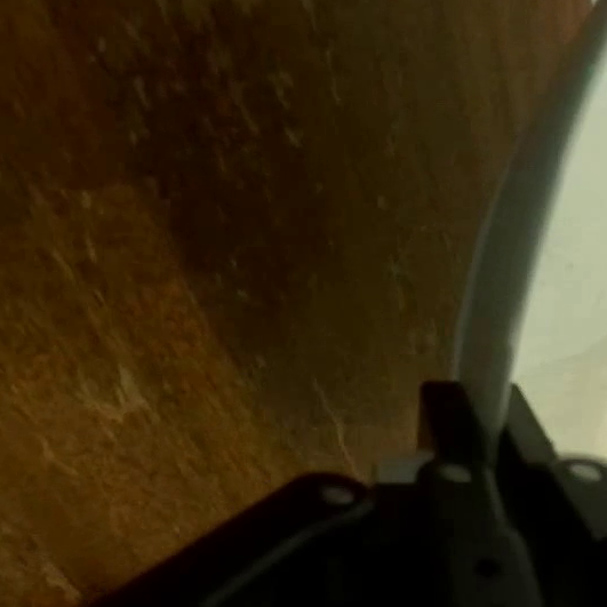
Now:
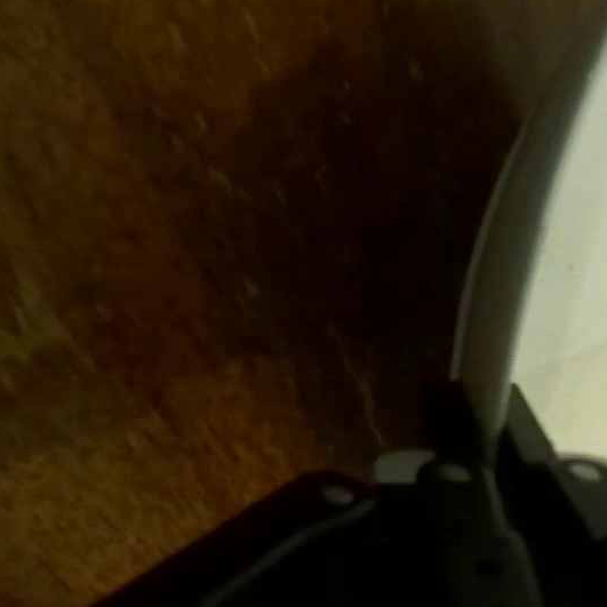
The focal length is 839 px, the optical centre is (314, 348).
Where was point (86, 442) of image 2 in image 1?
[152, 468]
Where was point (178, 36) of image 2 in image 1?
[223, 211]
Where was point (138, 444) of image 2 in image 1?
[184, 467]
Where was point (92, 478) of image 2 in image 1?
[154, 490]
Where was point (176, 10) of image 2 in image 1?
[222, 196]
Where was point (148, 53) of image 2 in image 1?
[203, 225]
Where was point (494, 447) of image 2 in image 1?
on the gripper
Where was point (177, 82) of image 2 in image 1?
[220, 239]
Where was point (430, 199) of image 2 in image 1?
[392, 285]
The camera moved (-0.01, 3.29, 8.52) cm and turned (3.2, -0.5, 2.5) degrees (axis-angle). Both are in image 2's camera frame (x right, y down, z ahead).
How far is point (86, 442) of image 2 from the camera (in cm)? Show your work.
Match in image 1: (152, 468)
Lens distortion: small
With the camera's turn undone = (152, 468) rotated by (-3.2, 0.5, -2.5) degrees = (164, 523)
Shift in y = 523 - 442 = 81 px
Pixels from centre = 523 - 348 = 175 px
Depth = (focal length * move down - pixels from centre * move ahead) / shift = (839 * 3.29 - 175 * 8.52) / 81 = (2760.31 - 1491) / 81 = 1269.31 / 81 = 15.7 cm
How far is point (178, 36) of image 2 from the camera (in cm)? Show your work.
Match in image 1: (223, 211)
Lens distortion: small
With the camera's turn undone = (223, 211) rotated by (-3.2, 0.5, -2.5) degrees = (226, 263)
Shift in y = 263 - 36 = 227 px
Pixels from centre = 263 - 348 = -85 px
Depth = (focal length * move down - pixels from centre * move ahead) / shift = (839 * 3.29 - (-85) * 8.52) / 227 = (2760.31 - (-724.2)) / 227 = 3484.51 / 227 = 15.4 cm
